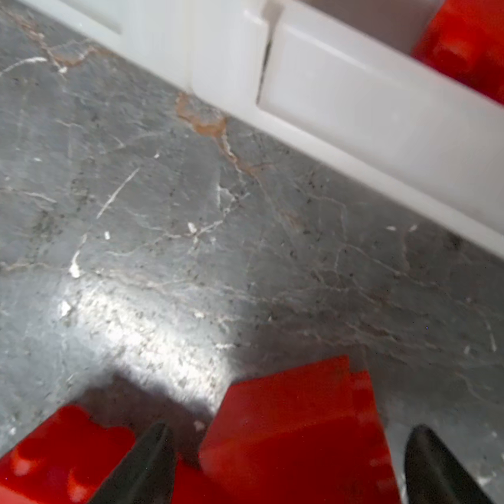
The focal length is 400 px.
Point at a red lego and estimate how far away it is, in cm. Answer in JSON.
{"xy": [294, 453], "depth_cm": 9.1}
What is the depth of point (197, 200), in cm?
11.8
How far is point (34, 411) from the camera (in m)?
0.128
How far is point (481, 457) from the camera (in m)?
0.117
